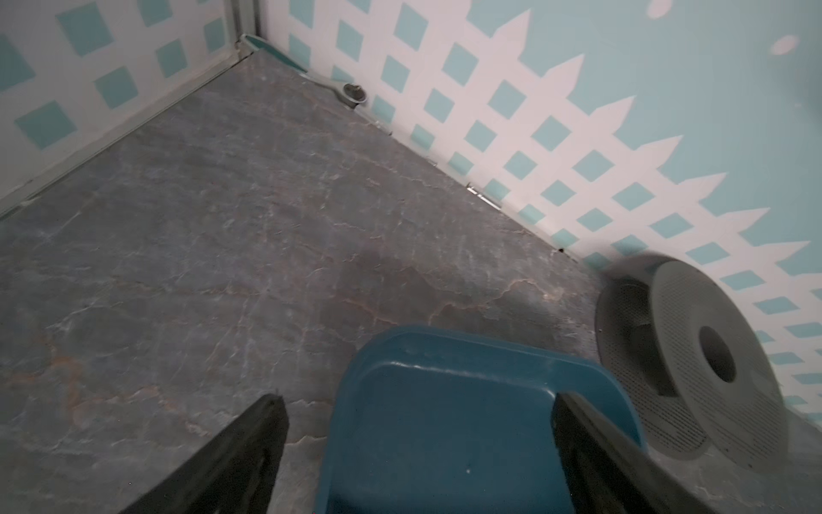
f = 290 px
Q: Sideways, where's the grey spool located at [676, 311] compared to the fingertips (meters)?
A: right 0.282
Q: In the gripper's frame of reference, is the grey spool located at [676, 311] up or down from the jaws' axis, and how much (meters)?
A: down 0.107
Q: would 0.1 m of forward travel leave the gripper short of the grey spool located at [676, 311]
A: Yes
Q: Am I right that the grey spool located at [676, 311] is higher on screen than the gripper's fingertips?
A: Yes
